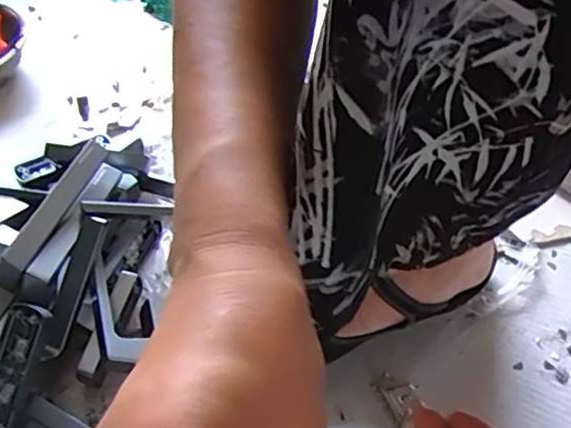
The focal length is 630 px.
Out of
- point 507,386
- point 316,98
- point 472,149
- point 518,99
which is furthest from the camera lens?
point 507,386

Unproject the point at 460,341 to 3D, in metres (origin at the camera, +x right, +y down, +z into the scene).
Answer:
(0.146, 0.107, 0.528)

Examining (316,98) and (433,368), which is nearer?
(316,98)

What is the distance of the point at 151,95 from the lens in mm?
801

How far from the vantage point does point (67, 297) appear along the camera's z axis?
50.7 centimetres

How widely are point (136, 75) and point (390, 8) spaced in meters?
0.666

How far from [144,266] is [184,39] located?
341 mm

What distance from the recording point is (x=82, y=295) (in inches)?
20.02

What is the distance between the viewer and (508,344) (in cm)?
52.6

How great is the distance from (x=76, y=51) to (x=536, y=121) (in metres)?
0.731

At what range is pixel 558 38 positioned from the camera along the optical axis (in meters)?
0.241

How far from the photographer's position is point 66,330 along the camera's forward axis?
501 mm

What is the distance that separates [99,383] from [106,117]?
0.356 metres

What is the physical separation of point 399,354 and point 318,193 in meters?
0.312

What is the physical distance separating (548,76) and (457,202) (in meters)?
0.103

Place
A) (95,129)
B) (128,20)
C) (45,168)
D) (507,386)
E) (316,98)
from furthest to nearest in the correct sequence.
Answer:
(128,20) → (95,129) → (45,168) → (507,386) → (316,98)

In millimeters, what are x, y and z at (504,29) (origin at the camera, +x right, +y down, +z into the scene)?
(83, -70, 247)

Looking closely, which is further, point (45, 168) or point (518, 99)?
point (45, 168)

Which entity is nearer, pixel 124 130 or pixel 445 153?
pixel 445 153

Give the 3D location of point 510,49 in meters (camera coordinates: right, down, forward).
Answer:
(0.087, -0.064, 0.253)

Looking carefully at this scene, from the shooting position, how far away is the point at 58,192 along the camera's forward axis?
0.521 meters

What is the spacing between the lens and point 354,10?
210mm

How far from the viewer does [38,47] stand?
2.846ft
